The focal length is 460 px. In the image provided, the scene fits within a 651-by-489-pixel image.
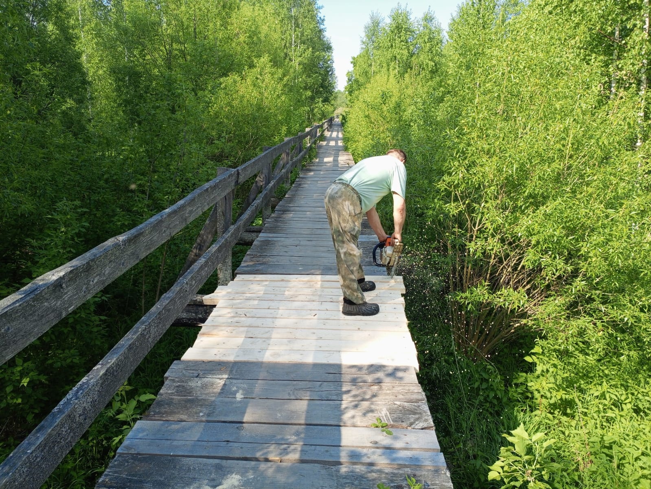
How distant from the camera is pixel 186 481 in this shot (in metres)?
2.10

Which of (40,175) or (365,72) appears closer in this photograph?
(40,175)

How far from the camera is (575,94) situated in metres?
5.25

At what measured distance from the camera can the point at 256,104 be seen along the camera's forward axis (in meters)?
15.2

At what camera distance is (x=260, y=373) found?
3.05 m

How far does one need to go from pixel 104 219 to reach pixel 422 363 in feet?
15.3

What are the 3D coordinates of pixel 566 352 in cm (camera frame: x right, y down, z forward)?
(299, 134, 564)

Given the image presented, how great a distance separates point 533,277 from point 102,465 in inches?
217

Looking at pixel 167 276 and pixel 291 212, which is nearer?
pixel 167 276

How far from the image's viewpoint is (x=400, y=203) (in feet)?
13.2

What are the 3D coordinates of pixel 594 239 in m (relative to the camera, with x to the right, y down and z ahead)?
(2.71, -0.05, 4.59)

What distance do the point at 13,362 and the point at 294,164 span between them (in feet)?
27.0

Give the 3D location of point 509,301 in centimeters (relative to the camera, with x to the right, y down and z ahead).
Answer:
(225, 70, 558)

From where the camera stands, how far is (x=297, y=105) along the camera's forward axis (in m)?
29.0

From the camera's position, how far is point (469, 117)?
213 inches

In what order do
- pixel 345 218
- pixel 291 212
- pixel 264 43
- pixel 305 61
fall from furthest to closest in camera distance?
pixel 305 61 → pixel 264 43 → pixel 291 212 → pixel 345 218

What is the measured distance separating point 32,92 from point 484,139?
10564 mm

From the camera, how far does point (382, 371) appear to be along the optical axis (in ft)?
10.1

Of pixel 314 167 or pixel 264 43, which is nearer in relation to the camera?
pixel 314 167

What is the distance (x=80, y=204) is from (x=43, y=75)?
35.0ft

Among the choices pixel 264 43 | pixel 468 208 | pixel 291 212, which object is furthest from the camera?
pixel 264 43

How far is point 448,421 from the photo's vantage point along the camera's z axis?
5.35 m

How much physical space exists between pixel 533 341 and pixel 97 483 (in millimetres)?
6234
